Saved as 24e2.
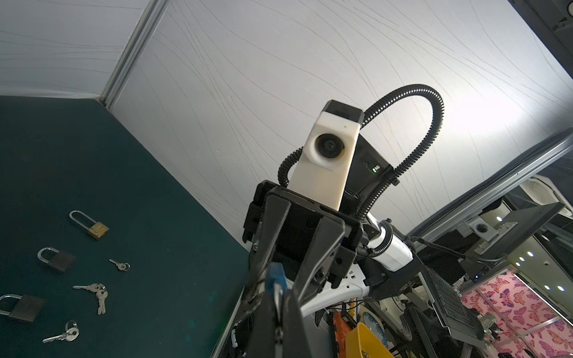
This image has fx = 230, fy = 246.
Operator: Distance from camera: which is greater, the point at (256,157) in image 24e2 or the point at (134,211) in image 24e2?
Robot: the point at (256,157) in image 24e2
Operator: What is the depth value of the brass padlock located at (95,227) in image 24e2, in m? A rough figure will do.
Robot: roughly 0.44 m
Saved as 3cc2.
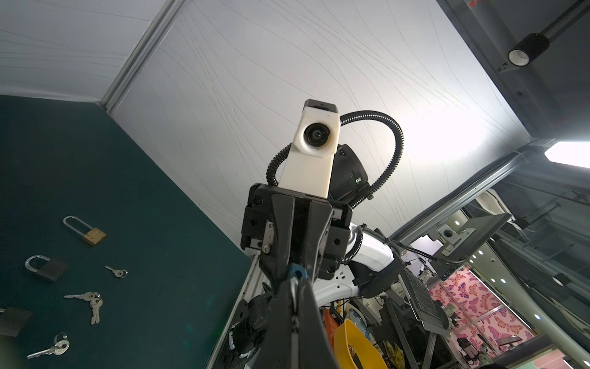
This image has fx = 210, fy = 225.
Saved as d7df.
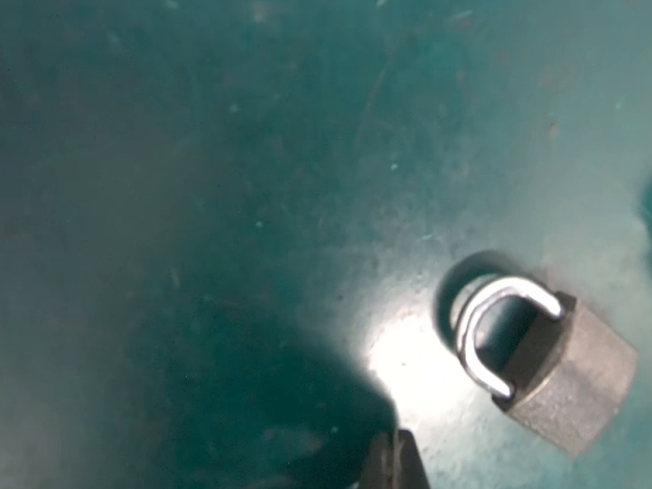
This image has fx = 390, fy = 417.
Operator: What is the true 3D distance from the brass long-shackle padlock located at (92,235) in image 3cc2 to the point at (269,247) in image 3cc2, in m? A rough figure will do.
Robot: roughly 0.45 m
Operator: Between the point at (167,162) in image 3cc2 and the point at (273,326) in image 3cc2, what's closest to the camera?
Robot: the point at (273,326) in image 3cc2
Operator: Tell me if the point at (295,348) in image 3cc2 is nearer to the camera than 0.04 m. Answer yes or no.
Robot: no
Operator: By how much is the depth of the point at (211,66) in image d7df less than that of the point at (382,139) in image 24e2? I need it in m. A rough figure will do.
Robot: 0.59 m
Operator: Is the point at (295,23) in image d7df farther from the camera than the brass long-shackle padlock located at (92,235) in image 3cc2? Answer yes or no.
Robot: no
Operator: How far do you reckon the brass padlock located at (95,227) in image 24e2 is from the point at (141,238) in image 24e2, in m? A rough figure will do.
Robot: roughly 0.09 m
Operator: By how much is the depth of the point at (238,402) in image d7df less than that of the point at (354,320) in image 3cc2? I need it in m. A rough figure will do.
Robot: 0.74 m
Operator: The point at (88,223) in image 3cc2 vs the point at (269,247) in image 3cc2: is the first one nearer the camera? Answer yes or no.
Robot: no
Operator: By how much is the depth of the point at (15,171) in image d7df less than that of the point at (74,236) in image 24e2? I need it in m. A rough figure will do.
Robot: 0.34 m
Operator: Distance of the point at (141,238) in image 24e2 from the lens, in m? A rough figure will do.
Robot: roughly 0.51 m
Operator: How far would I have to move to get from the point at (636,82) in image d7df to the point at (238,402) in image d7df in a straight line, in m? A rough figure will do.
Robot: roughly 0.12 m
